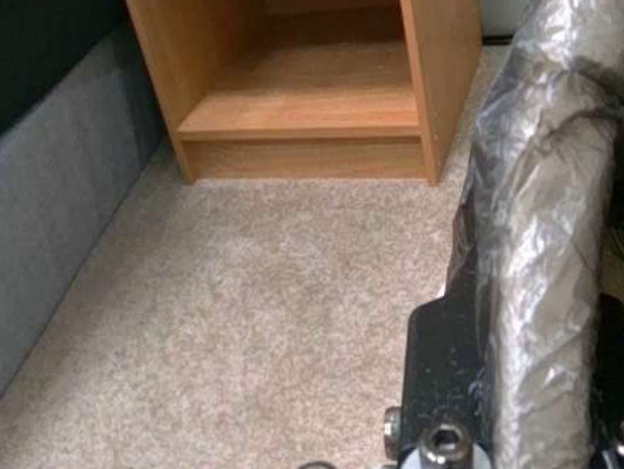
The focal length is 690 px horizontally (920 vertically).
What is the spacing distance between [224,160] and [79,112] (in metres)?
0.207

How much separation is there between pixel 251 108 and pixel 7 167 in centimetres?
34.0

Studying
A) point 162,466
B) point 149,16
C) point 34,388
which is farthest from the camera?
point 149,16

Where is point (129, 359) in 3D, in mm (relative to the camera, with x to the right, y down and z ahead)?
(-209, 110, 881)

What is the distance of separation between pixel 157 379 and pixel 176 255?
0.182m

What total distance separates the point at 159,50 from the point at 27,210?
10.14 inches

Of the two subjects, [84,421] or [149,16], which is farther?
[149,16]

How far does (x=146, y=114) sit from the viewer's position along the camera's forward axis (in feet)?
3.757

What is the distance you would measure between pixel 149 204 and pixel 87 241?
97mm

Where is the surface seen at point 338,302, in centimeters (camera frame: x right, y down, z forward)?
(3.7, 6.2, 85.8)

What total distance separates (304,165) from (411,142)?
17.2cm

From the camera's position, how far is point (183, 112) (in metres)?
1.116

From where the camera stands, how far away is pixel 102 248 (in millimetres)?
1045

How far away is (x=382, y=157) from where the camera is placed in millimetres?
1011

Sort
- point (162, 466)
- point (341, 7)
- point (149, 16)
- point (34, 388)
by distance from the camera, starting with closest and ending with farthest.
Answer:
1. point (162, 466)
2. point (34, 388)
3. point (149, 16)
4. point (341, 7)

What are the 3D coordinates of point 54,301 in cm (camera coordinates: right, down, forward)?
(-32.2, 6.4, 97.6)

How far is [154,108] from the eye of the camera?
1.171 metres

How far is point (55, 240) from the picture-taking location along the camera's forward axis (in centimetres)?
97.7

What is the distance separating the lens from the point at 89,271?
3.341 feet

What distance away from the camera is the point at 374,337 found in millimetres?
803

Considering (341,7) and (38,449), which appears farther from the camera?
(341,7)

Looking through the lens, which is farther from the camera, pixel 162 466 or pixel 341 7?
pixel 341 7

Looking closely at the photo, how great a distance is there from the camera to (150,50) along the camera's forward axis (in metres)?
1.055
